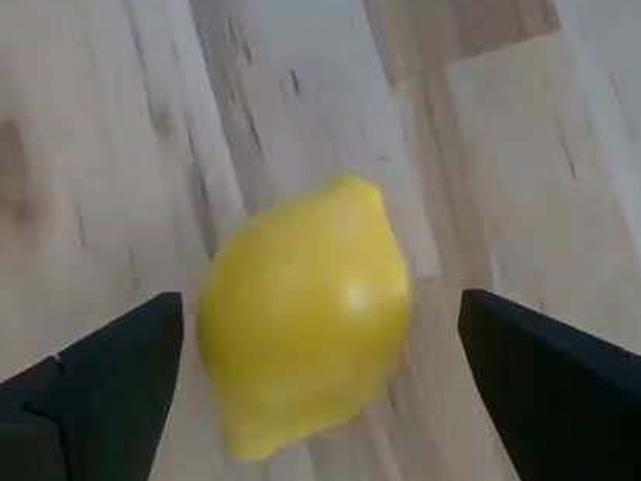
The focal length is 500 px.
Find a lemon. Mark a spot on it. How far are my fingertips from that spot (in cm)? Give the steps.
Where the fingertips would meet: pixel (332, 307), depth ≈ 10.9 cm
Lemon: pixel (304, 315), depth ≈ 9.5 cm
Ahead = object depth - fingertip depth = 9.5 - 10.9 = -1.4 cm
Right of the fingertips ≈ -0.6 cm
Down from the fingertips ≈ -0.1 cm
Straight-line distance = sqrt(ahead^2 + right^2 + down^2) = sqrt((-1.4)^2 + (-0.6)^2 + (-0.1)^2) = 1.5 cm
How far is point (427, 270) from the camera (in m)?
0.124
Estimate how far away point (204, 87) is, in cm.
13.6
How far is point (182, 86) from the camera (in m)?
0.137
